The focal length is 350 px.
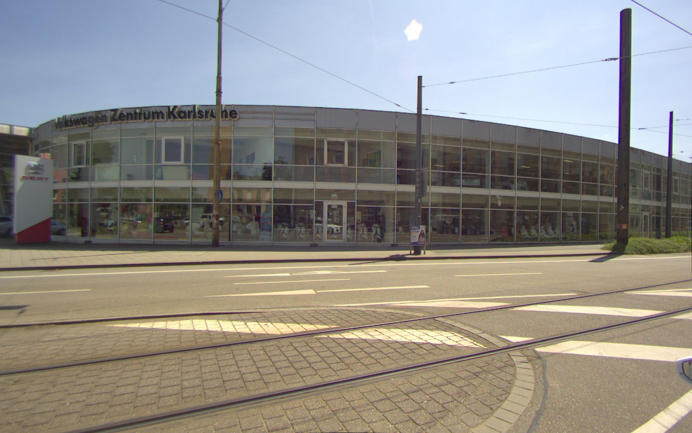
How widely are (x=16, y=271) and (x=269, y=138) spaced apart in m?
11.6

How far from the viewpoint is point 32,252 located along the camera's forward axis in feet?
46.6

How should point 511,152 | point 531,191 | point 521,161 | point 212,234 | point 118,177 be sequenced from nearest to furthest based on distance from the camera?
point 212,234, point 118,177, point 531,191, point 511,152, point 521,161

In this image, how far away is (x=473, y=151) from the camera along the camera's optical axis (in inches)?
925

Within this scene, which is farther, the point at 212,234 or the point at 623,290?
the point at 212,234

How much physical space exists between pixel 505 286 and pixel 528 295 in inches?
36.3

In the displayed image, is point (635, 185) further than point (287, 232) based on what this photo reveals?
Yes

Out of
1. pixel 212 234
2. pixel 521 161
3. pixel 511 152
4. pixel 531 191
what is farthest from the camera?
pixel 521 161

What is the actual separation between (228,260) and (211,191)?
5625mm

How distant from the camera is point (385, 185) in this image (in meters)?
19.5

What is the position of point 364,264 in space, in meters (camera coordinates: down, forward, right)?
(1.53, 12.35, 0.54)

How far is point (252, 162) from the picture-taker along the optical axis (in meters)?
20.5

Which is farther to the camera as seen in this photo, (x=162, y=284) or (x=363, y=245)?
(x=363, y=245)

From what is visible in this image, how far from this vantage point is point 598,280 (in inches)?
348

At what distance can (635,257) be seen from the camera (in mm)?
14928

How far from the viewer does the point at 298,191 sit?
66.0ft

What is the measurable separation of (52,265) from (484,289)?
1306cm

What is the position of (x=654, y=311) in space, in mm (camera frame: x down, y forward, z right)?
(1493, 5951, 5130)

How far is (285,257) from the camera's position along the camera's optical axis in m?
13.9

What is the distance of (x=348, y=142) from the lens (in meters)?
23.2

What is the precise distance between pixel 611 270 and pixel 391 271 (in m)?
6.67

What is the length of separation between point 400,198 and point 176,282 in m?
14.6

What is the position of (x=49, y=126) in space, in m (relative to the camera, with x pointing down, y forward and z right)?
(-5.54, 22.16, -18.71)
